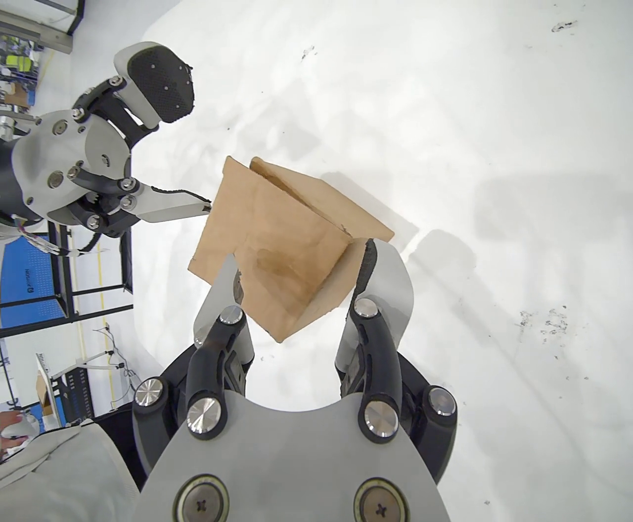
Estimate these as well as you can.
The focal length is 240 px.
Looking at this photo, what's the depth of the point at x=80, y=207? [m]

Approximately 0.146 meters

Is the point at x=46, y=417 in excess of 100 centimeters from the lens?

Yes

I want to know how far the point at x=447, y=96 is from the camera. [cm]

Approximately 14.3 centimeters

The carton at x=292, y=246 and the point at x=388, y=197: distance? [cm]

Approximately 9.6 centimeters

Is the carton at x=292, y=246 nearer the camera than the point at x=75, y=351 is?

Yes

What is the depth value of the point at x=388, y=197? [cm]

Approximately 17.2 centimeters

